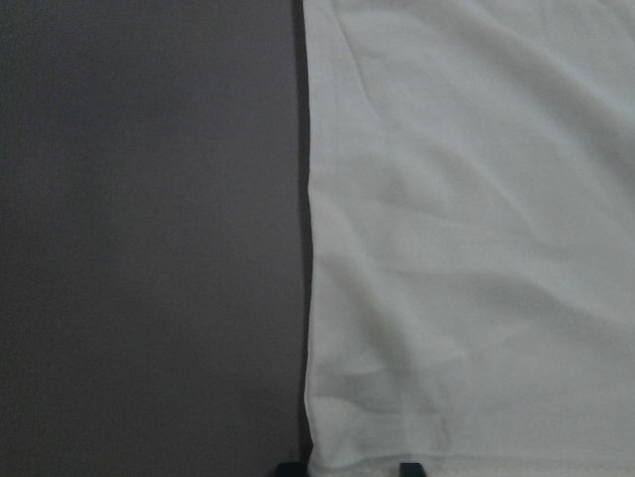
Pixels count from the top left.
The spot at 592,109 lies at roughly 6.7 inches from the camera.
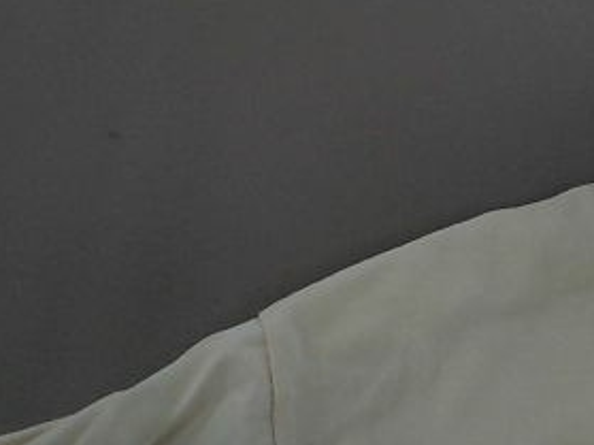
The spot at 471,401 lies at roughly 11.3 inches from the camera.
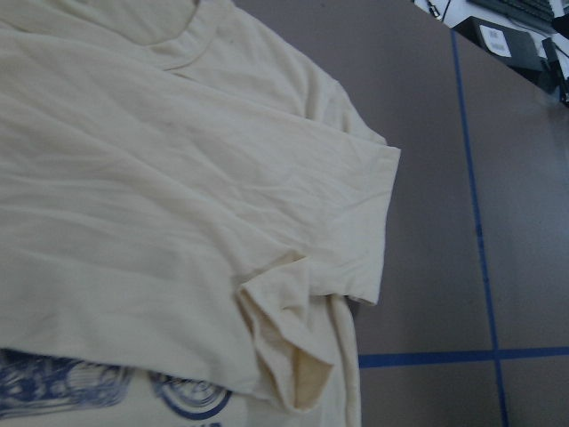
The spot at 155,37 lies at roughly 10.8 inches from the camera.
